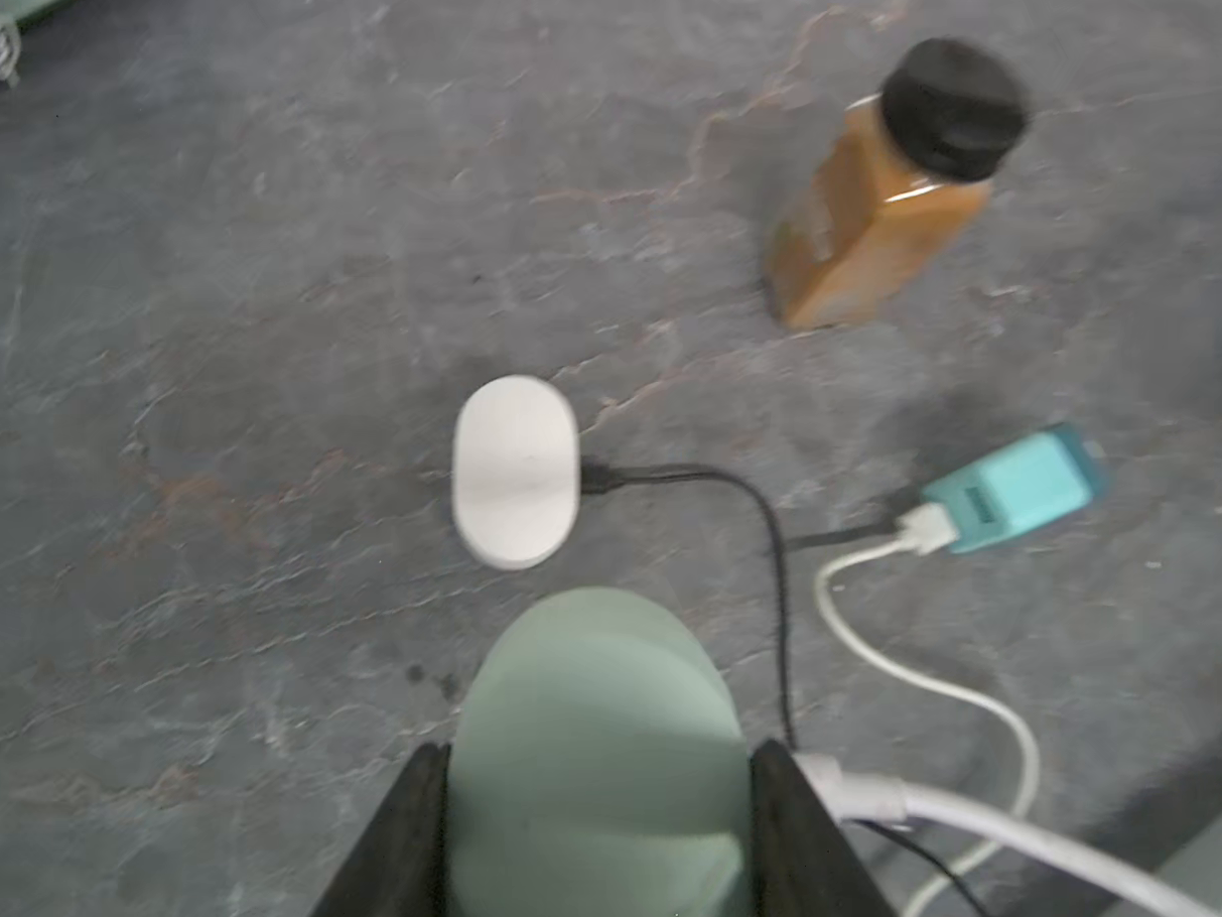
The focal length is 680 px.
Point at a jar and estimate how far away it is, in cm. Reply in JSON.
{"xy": [890, 188], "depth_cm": 21.4}
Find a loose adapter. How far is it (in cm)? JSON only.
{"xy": [1005, 491], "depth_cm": 22.9}
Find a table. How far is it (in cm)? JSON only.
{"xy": [106, 397], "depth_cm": 23.4}
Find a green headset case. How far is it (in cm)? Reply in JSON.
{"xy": [597, 702], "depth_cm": 8.3}
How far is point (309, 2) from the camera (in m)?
0.316
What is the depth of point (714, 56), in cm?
34.3
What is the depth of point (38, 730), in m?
0.196
